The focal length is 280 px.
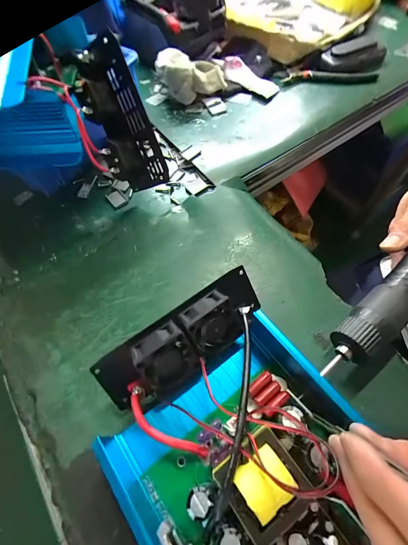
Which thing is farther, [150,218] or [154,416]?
[150,218]

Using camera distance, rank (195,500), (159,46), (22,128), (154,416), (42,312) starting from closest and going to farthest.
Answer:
(195,500)
(154,416)
(22,128)
(42,312)
(159,46)

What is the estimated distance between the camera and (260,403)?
0.20m

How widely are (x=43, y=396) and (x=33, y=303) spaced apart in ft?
0.29

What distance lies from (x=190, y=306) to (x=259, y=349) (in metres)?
0.07

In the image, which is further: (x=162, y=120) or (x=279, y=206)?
(x=279, y=206)

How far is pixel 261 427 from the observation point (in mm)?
178

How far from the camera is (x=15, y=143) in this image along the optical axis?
246 millimetres

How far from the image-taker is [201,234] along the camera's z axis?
30.6cm

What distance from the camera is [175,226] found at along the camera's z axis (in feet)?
1.02

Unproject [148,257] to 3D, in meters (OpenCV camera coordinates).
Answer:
(-0.059, -0.016, 0.293)

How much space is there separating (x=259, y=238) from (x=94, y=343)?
195 millimetres

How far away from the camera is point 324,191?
3.321 feet

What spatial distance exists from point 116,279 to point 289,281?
0.18m

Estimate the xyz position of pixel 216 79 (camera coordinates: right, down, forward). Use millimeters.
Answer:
(18, -282, 409)

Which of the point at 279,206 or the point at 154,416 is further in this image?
the point at 279,206

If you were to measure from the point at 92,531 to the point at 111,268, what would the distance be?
0.20 meters

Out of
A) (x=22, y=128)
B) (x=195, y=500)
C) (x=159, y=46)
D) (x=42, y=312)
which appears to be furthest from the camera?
(x=159, y=46)

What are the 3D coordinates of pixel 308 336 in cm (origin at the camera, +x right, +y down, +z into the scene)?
(9.4, 5.8, 25.3)

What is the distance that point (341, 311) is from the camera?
0.26 metres

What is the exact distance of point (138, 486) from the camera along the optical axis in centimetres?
18.6

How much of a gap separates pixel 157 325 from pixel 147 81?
0.40 meters

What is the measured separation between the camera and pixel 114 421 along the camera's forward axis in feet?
0.72
